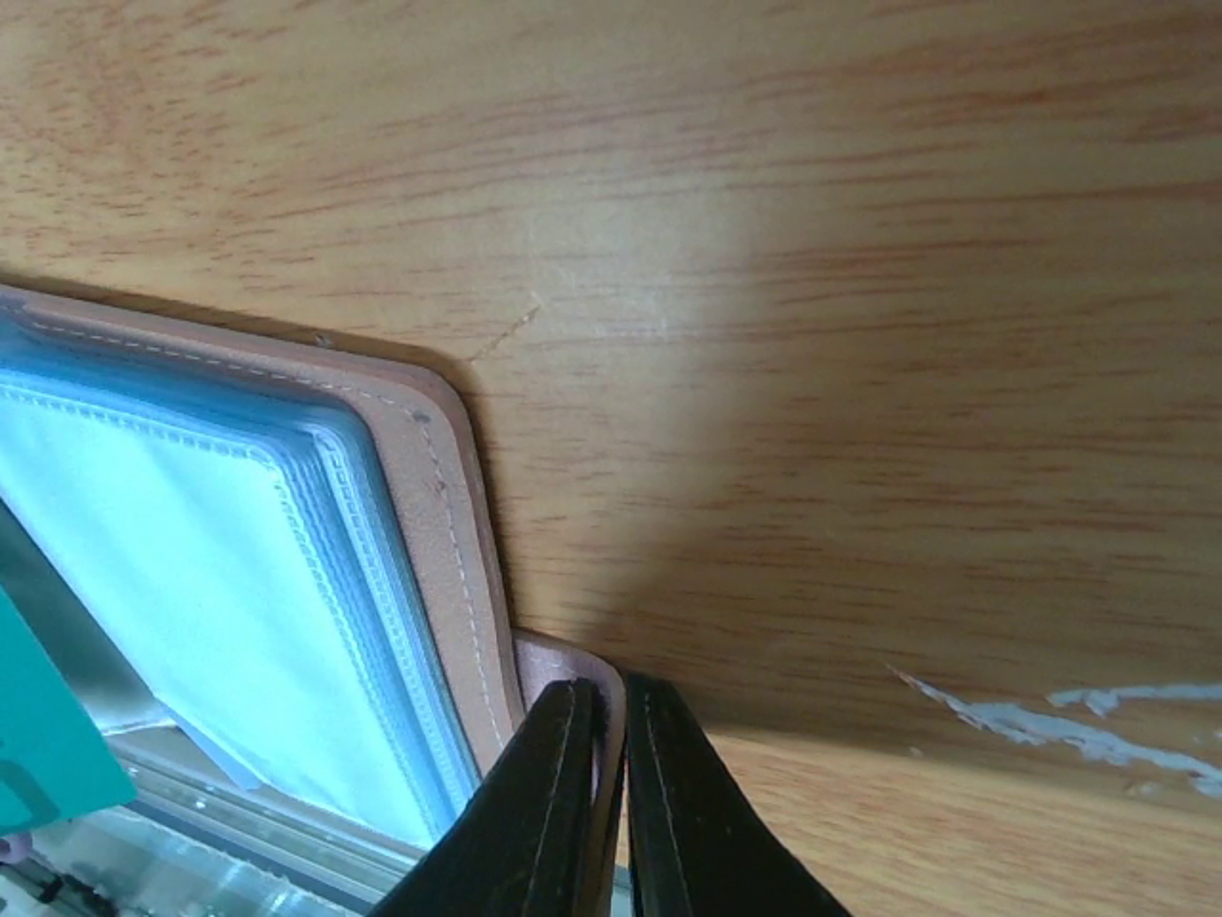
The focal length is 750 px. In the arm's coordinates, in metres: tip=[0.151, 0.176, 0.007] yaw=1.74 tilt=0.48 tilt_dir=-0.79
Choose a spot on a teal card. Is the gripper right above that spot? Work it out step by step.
Teal card: pixel (62, 772)
Where the gripper would land: (620, 697)
Error right in the picture: about -0.098 m
Error up in the picture: about -0.044 m
Picture right, in the arm's axes = (cos(yaw), sin(yaw)) = (cos(1.74), sin(1.74)) = (-0.168, 0.986)
Picture up, in the arm's axes = (-sin(yaw), cos(yaw)) = (-0.986, -0.168)
Move = error right * picture right + error up * picture up = -0.098 * (-0.168, 0.986) + (-0.044) * (-0.986, -0.168) = (0.060, -0.089) m
Goal = tip + move = (0.151, 0.176) + (0.060, -0.089) = (0.211, 0.087) m
Length of the move = sqrt(0.060^2 + (-0.089)^2) = 0.107 m
Lined up (within 0.02 m)? 0.107 >= 0.02, so no
